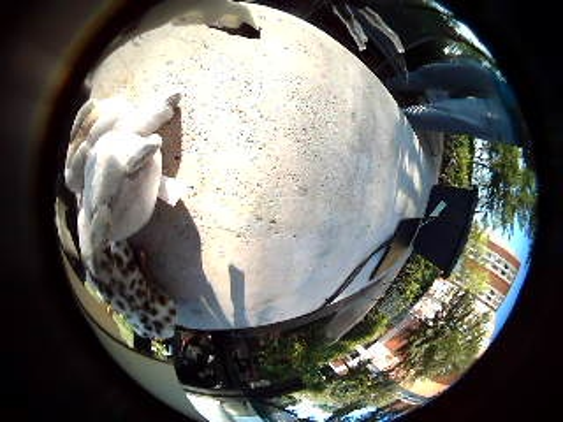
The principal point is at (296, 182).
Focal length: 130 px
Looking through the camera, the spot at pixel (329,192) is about 17.9 cm away.
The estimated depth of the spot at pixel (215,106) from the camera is 9.7 cm.
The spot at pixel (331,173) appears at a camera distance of 17.2 cm.
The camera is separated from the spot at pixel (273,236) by 15.9 cm.
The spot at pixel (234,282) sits 15.5 cm from the camera.
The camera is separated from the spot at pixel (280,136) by 13.2 cm.
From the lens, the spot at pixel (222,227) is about 12.9 cm away.
